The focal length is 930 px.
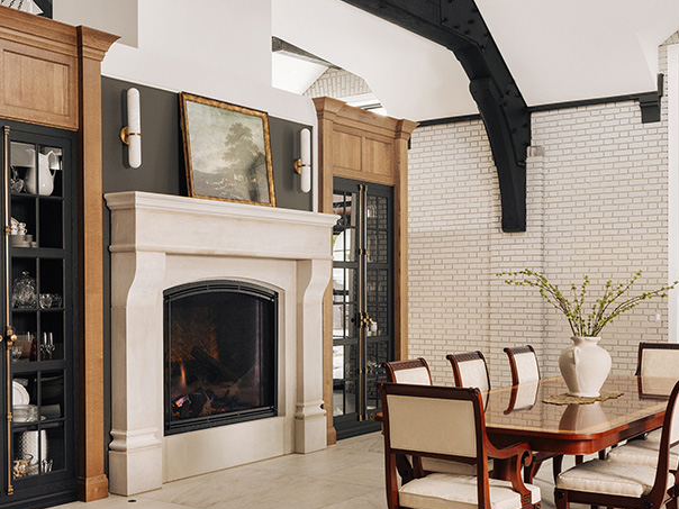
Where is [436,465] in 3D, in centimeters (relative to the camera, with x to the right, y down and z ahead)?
(50, 109, 495)

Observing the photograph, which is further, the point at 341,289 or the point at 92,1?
the point at 341,289

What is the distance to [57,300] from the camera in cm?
546

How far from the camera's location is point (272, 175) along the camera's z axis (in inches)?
270

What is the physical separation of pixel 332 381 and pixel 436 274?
340 centimetres

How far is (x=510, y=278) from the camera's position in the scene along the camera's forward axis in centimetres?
1010

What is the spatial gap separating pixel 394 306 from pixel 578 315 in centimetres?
272

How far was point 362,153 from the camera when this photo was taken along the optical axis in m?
8.09

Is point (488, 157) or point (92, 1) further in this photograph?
point (488, 157)

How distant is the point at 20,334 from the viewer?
5.32 meters

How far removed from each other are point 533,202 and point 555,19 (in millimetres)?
2106

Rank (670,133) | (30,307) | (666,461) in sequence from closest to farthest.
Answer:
(666,461) < (30,307) < (670,133)

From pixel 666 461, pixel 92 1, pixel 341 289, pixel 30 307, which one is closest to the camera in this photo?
pixel 666 461

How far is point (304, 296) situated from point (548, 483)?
7.13 ft

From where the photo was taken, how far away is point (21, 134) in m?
5.20

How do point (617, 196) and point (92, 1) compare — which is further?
point (617, 196)

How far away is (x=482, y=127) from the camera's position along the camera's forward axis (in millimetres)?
10410

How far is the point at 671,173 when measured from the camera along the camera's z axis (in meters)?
9.30

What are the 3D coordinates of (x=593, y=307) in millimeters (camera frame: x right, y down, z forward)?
(2526, 518, 9535)

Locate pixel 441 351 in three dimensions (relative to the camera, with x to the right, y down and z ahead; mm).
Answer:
(1136, 1080, 10655)

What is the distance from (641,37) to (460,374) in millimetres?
4745

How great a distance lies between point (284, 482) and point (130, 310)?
59.8 inches

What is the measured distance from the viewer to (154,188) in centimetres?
604
